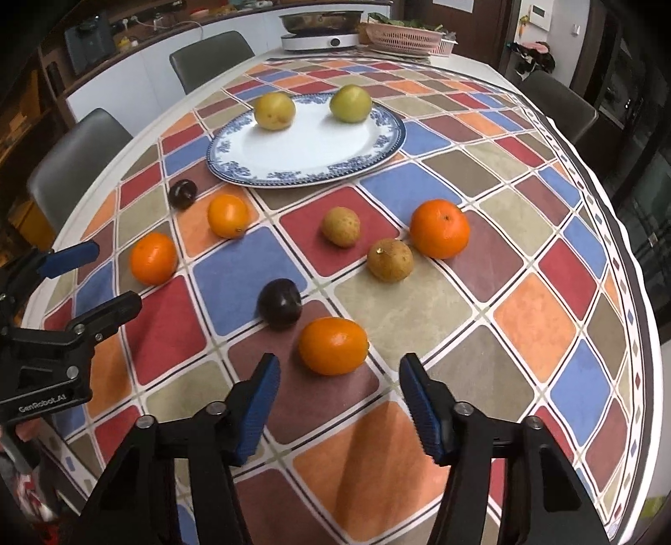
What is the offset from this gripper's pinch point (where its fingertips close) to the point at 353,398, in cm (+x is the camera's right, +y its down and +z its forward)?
(0.7, 2.3, 0.3)

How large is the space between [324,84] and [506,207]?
1.185 ft

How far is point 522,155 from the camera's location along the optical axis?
251mm

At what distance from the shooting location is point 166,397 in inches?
5.09

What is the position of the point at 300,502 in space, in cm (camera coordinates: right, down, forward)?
(-2.1, 11.6, 10.4)

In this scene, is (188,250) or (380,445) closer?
(380,445)

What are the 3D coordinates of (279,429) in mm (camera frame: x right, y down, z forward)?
(-33, 77, 124)

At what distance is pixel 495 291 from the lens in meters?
0.160

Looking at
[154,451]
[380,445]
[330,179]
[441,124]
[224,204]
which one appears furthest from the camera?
[441,124]

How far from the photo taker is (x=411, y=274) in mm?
167

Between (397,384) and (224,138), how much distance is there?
30.4 centimetres

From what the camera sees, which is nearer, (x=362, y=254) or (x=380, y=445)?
(x=380, y=445)

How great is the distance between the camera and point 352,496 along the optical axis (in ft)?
0.347

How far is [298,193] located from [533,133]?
1.424 ft

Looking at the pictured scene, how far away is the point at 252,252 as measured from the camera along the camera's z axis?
178mm

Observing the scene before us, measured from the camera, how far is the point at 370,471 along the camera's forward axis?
11.2 cm

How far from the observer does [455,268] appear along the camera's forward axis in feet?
0.553

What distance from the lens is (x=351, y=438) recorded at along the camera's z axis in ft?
0.400

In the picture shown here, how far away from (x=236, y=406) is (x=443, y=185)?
229 millimetres

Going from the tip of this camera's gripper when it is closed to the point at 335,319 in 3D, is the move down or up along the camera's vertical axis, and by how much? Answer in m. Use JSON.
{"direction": "up", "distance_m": 0.021}

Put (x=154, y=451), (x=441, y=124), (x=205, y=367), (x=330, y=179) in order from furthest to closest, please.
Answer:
(x=441, y=124), (x=330, y=179), (x=205, y=367), (x=154, y=451)

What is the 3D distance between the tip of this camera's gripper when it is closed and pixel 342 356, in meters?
0.011

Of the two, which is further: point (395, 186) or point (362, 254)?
point (395, 186)

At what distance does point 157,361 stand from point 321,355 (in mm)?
120

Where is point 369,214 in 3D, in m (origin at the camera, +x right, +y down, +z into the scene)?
(0.023, -0.057, 0.191)

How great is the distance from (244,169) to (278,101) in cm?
9.8

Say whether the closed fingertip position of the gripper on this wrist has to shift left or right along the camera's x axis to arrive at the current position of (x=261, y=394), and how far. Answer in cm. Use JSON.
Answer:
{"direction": "left", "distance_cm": 3.1}
